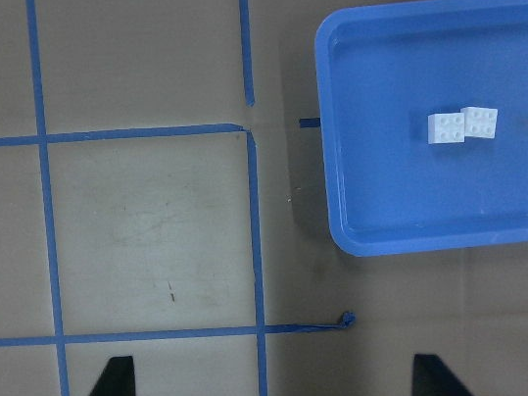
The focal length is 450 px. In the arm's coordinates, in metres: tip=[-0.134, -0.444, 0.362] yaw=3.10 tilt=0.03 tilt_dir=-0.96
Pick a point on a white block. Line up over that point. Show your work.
White block: at (446, 126)
Spot straight below the gripper: (257, 219)
Gap right in the image: about 0.208 m
Gap up in the image: about 0.103 m
Image right, in the arm's axes = (cos(yaw), sin(yaw)) = (cos(3.10), sin(3.10)) = (-0.999, 0.042)
Image up, in the arm's axes = (-sin(yaw), cos(yaw)) = (-0.042, -0.999)
Move = gap right * image right + gap up * image up = 0.208 * (-0.999, 0.042) + 0.103 * (-0.042, -0.999) = (-0.212, -0.094) m
Target = tip + move = (-0.134, -0.444) + (-0.212, -0.094) = (-0.346, -0.538) m
Distance to move = sqrt((-0.212)^2 + (-0.094)^2) = 0.232 m
Lined up before moving (within 0.02 m)? 0.232 >= 0.02, so no
